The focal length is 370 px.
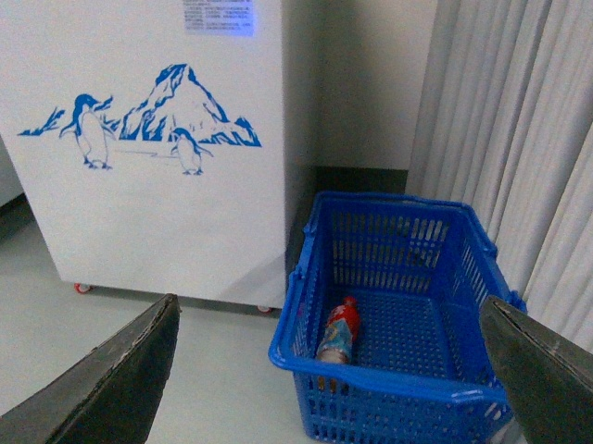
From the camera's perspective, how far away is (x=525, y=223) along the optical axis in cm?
53.0

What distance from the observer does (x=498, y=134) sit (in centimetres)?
60.3

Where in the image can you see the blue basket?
(389, 384)

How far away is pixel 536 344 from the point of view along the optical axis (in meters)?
0.079

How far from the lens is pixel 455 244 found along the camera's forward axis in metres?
0.707

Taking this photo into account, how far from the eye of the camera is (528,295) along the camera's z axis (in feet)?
1.748

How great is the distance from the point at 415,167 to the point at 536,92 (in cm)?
61.3

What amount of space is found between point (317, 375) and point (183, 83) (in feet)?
1.414

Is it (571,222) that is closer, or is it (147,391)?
(147,391)

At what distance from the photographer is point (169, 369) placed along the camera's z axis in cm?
9.2

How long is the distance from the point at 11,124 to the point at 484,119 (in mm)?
787

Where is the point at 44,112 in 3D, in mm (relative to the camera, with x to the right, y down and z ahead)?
(-387, -176, 561)

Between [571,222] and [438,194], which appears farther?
[438,194]

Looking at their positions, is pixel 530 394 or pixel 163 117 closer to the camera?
pixel 530 394

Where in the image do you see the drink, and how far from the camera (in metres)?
(338,331), 0.693 metres

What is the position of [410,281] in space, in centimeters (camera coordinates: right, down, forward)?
(25.2, 12.4, 82.3)

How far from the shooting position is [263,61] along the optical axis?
49.6 centimetres

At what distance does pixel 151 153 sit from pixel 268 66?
0.230 meters

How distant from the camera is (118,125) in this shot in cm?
56.0
